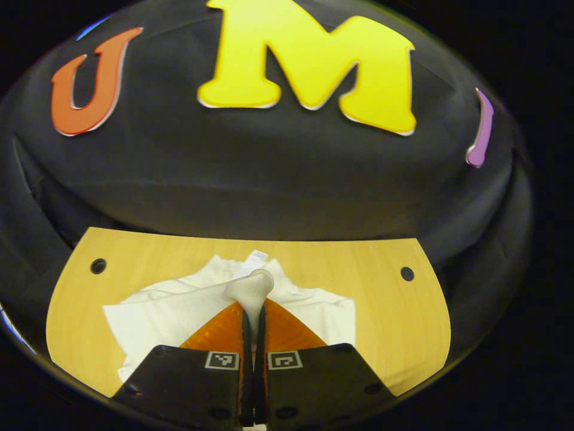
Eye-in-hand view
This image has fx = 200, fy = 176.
(1) Are the camera and the surface at (353, 151) less than 10 centimetres apart?
1. No
2. Yes
Solution: 1. No
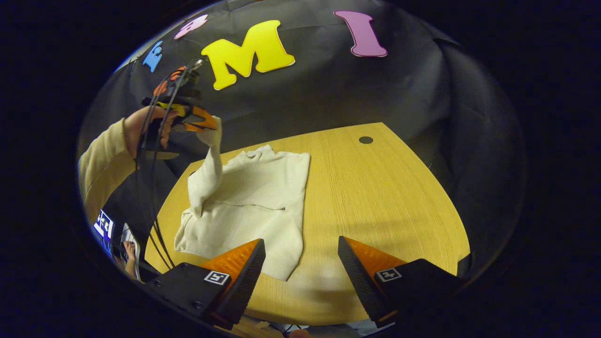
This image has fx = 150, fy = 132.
(2) Are the camera and the surface at (342, 219) less than 60 centimetres apart?
1. No
2. Yes
Solution: 2. Yes
